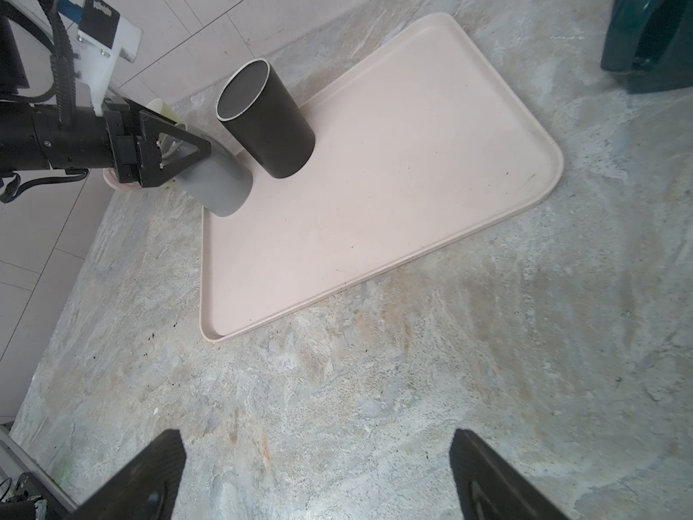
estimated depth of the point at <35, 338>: 54.8 centimeters
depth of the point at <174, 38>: 57.7 centimeters
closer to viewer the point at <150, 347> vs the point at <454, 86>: the point at <454, 86>
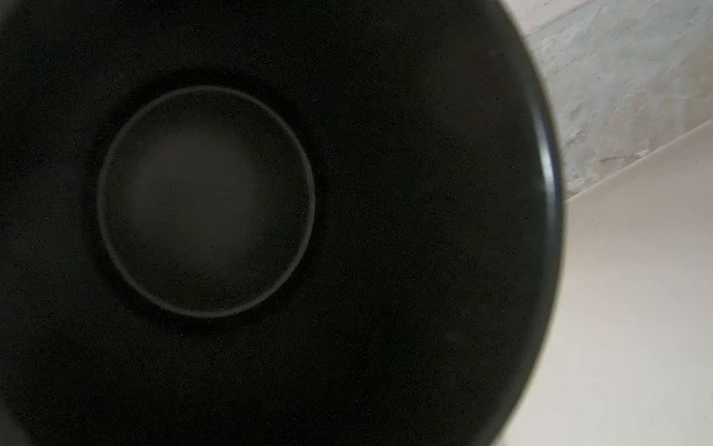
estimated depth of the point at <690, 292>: 32.7 centimeters
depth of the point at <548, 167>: 7.4 centimeters
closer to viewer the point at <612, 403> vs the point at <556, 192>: the point at <556, 192>
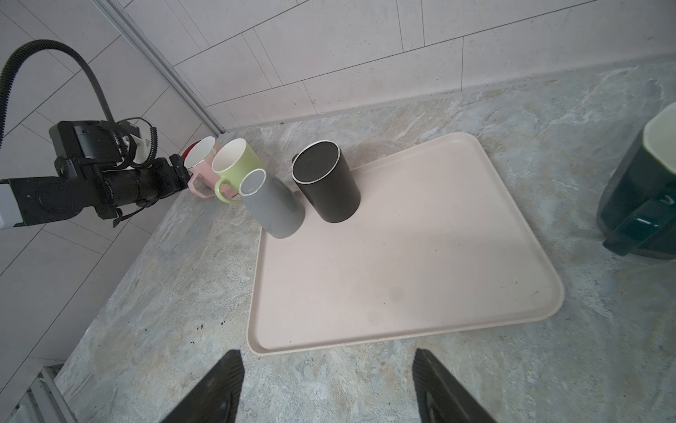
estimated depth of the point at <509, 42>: 37.7 centimeters
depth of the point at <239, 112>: 73.4 centimeters
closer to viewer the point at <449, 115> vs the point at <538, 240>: the point at <538, 240>
